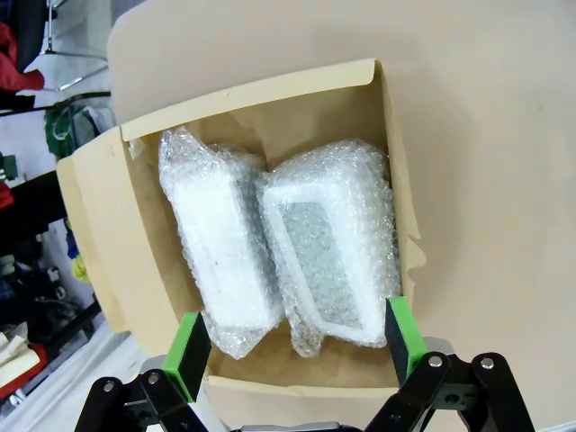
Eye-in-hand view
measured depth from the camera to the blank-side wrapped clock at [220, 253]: 0.231 meters.
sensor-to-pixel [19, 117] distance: 1.533 meters.
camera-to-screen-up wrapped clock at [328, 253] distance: 0.208 meters.
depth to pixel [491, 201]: 0.240 meters.
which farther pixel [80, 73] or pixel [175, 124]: Pixel [80, 73].
